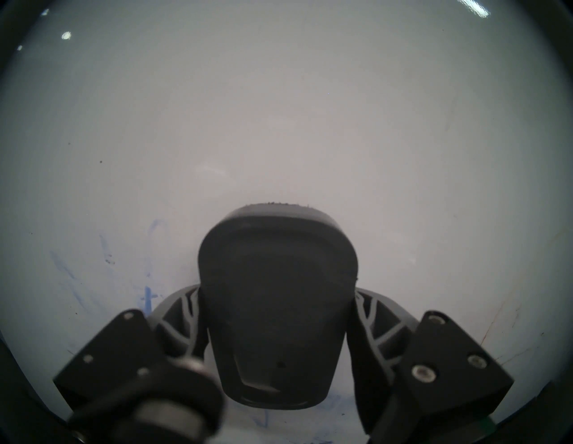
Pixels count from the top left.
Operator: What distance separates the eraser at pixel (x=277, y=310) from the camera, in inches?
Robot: 3.7
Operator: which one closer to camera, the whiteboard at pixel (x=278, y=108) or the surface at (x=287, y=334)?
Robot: surface at (x=287, y=334)
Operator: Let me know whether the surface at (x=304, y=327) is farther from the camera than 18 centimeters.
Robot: No.
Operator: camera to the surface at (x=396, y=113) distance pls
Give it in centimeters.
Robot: 14.0
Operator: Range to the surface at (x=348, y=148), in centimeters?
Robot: 14.1
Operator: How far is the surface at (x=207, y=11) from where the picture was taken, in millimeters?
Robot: 125
